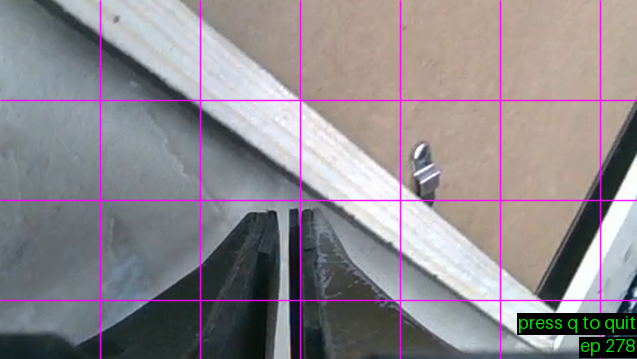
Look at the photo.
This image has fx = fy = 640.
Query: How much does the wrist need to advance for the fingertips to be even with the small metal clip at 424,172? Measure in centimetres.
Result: Looking down the gripper's axis, the fingertips are behind the small metal clip at 424,172 by 3.4 cm.
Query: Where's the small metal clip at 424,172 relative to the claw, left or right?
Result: To center on the small metal clip at 424,172, the arm must translate right.
